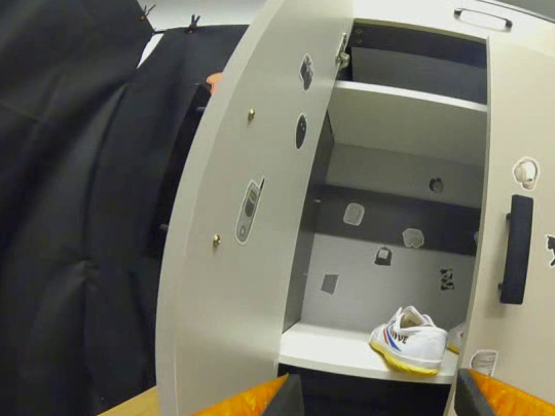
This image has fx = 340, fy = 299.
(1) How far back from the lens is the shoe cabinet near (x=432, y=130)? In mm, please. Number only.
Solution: 508
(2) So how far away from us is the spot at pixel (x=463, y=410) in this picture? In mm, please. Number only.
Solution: 98
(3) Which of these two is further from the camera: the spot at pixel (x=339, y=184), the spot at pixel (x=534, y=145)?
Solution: spot at pixel (x=339, y=184)
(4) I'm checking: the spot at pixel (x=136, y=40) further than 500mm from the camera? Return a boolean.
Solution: True
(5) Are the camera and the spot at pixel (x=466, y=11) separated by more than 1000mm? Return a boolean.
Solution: False
